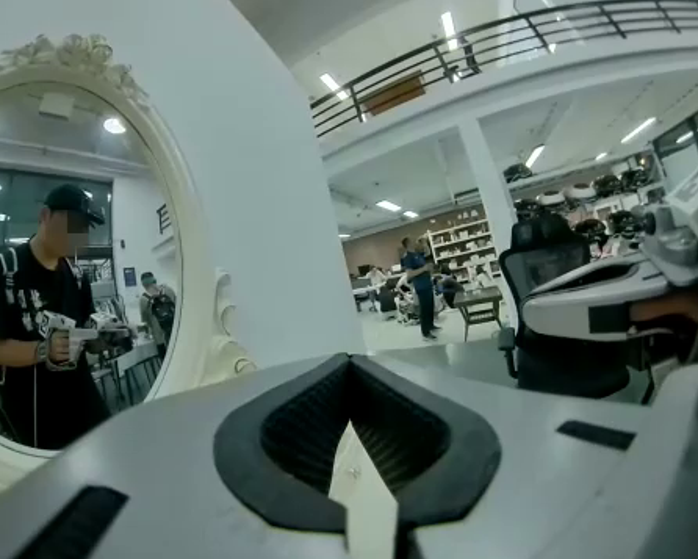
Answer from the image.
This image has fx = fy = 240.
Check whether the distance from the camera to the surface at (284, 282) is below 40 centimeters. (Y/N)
N
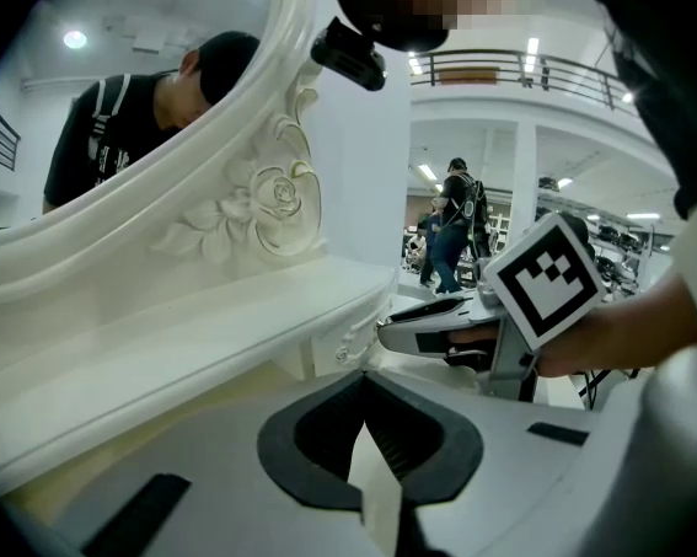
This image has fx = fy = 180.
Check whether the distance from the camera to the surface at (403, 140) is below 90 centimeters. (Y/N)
Y
